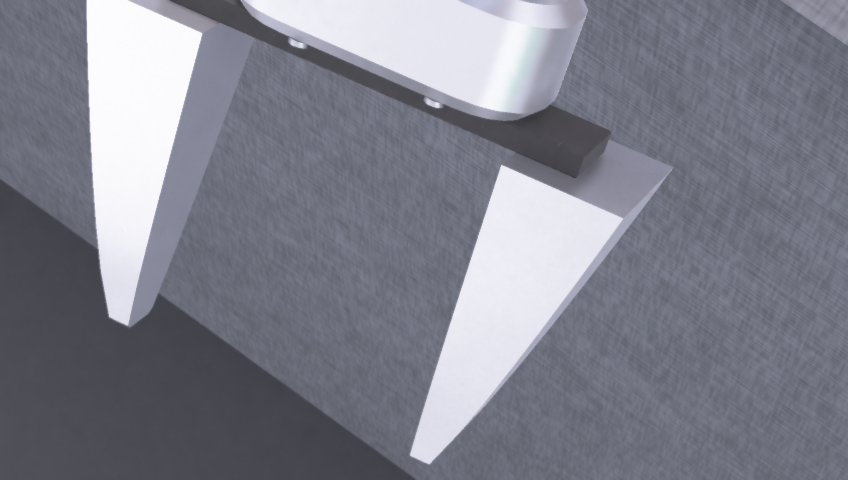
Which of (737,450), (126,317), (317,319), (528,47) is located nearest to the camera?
(528,47)

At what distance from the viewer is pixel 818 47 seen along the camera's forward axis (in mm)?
840

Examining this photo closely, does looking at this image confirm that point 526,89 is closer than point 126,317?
Yes

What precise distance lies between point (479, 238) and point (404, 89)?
3.8 cm

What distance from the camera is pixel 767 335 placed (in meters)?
1.069

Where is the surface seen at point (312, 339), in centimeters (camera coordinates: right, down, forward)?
(-4.9, 4.4, 151.6)

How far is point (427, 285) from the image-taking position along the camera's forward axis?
1.298 m

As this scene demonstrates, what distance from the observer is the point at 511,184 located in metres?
0.763

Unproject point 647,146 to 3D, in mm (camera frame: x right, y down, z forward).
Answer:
(64, -27, 989)

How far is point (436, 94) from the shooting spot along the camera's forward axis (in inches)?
30.10

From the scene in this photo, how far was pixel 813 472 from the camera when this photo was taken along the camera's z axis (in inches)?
46.00

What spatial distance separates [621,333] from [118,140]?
0.409 metres

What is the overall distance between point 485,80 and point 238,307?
81.2cm

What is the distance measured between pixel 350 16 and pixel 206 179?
628 millimetres

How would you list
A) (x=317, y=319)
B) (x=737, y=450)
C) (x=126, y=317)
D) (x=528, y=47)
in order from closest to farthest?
(x=528, y=47) < (x=126, y=317) < (x=737, y=450) < (x=317, y=319)

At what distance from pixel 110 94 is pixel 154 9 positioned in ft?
0.081

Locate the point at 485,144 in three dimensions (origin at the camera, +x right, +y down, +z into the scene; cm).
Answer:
(1.9, -3.0, 109.3)

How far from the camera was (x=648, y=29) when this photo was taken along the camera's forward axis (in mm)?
907

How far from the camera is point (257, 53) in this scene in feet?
3.862

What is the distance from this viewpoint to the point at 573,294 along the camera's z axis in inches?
31.19

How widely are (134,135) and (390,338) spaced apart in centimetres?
62.6

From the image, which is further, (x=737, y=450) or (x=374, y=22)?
(x=737, y=450)
